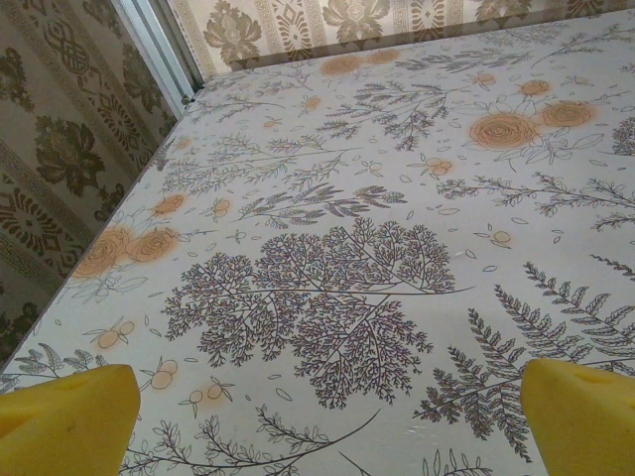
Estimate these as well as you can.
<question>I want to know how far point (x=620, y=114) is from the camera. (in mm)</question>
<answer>About 237 mm.</answer>
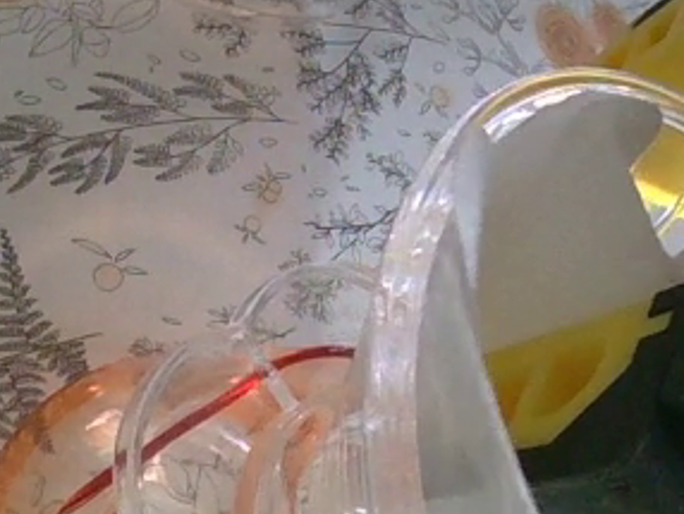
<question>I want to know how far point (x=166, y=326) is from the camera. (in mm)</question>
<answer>About 260 mm.</answer>
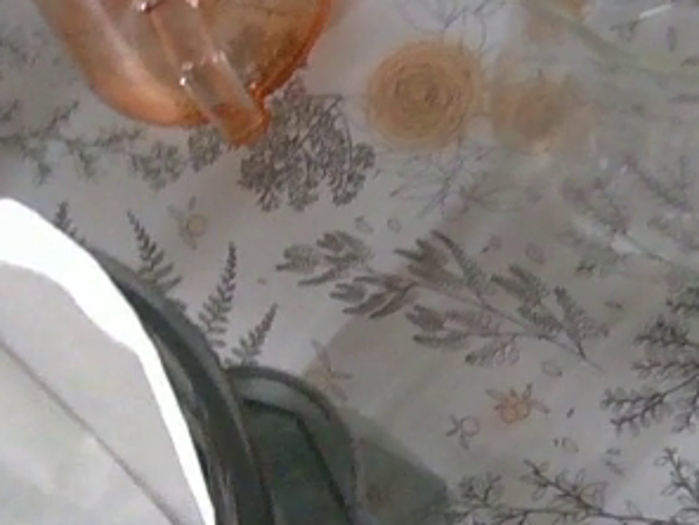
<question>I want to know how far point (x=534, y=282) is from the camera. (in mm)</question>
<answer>About 290 mm.</answer>
